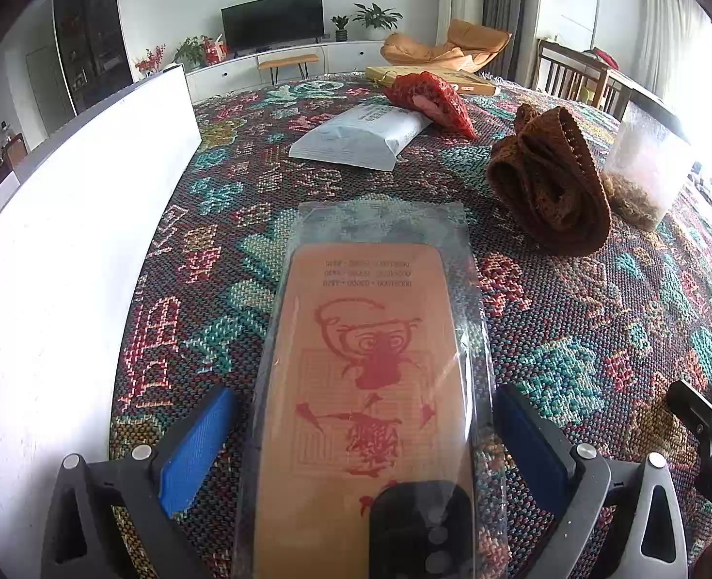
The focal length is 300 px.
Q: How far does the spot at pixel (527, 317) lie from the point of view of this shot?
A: Around 0.131m.
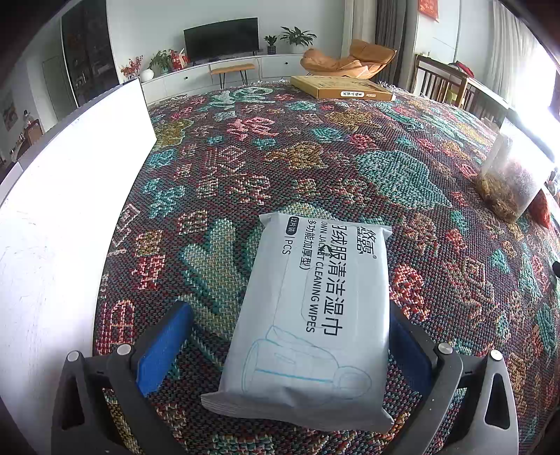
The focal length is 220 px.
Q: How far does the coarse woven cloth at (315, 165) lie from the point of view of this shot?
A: Around 0.186m.
